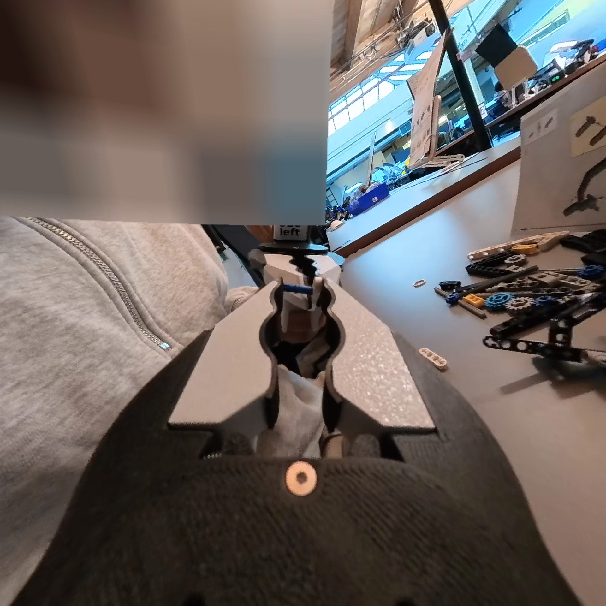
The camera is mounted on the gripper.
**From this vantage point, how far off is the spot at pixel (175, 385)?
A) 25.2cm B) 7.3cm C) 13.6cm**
B

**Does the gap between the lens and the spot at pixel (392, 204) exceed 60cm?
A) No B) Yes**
B

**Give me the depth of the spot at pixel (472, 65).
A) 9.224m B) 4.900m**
B

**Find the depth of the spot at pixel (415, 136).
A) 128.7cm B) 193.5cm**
A

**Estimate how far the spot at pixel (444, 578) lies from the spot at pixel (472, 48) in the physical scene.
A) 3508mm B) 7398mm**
B

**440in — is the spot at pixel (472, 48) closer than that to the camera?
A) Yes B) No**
A

